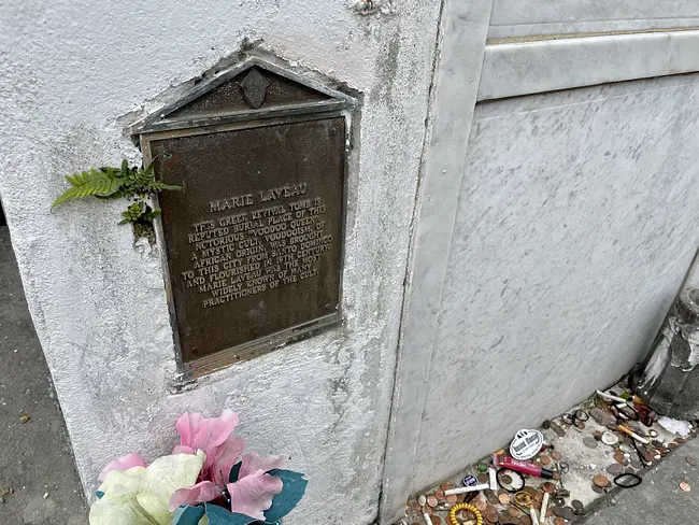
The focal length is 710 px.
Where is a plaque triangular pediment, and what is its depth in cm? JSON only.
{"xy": [245, 98], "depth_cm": 100.9}
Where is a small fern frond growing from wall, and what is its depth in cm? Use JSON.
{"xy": [118, 189], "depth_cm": 95.9}
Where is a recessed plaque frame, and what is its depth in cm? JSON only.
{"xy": [254, 124], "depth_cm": 103.2}
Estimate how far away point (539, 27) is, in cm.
133.8
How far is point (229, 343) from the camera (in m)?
1.184
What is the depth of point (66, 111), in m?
0.893
